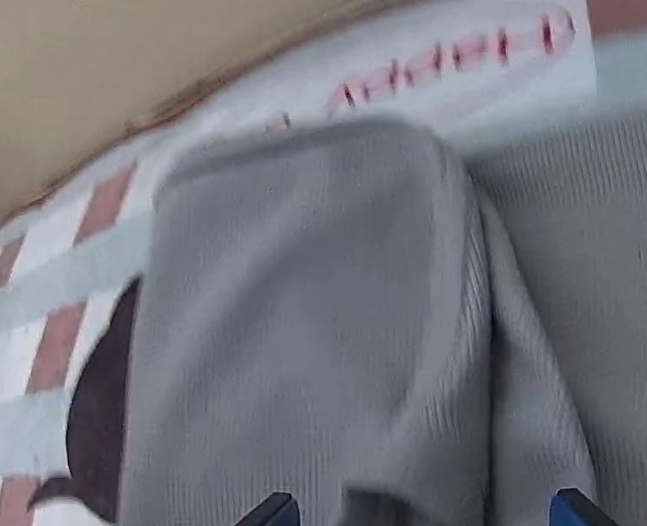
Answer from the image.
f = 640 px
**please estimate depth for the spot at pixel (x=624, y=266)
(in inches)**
9.0 inches

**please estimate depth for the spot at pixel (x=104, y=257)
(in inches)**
18.7 inches

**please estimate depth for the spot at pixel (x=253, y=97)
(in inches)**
18.2 inches

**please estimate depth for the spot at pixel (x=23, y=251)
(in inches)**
23.9 inches

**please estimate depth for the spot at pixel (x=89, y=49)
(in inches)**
19.6 inches

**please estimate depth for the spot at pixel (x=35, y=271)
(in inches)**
22.0 inches

